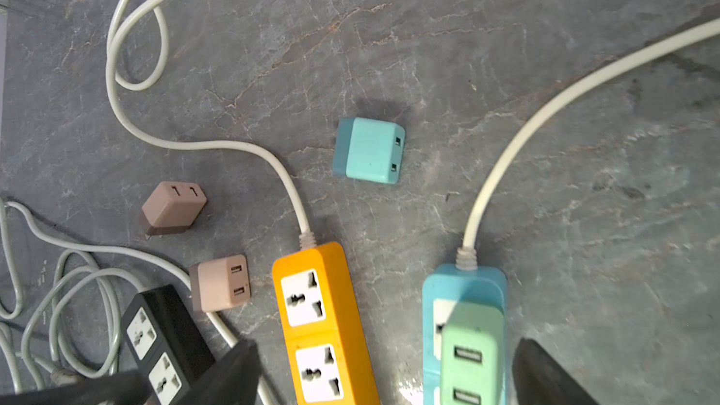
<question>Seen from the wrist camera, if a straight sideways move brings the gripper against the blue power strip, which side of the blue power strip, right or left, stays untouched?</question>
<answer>right</answer>
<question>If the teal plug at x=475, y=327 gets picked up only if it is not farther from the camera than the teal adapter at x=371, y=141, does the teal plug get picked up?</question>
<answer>yes</answer>
